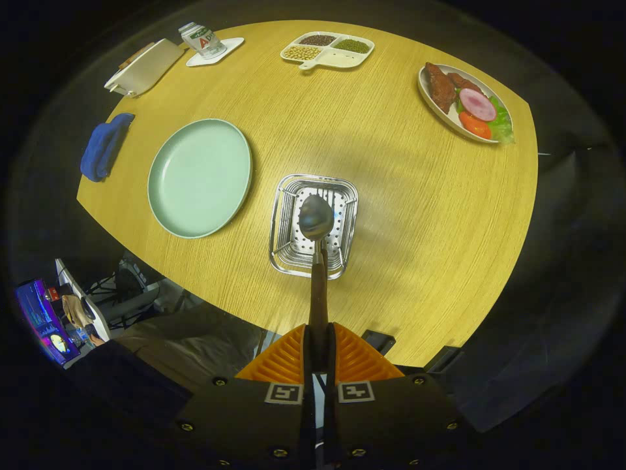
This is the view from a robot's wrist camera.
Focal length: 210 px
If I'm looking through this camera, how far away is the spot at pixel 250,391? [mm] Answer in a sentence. The camera is separated from the spot at pixel 250,391 by 57 mm.
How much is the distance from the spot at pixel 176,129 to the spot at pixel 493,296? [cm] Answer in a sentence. The straight-line distance between the spot at pixel 176,129 and the spot at pixel 493,296 is 71.1 cm.
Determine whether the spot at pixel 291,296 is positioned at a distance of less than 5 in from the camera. No.
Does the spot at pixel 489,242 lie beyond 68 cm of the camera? No.
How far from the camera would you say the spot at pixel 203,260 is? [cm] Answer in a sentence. The camera is separated from the spot at pixel 203,260 by 32.2 cm.
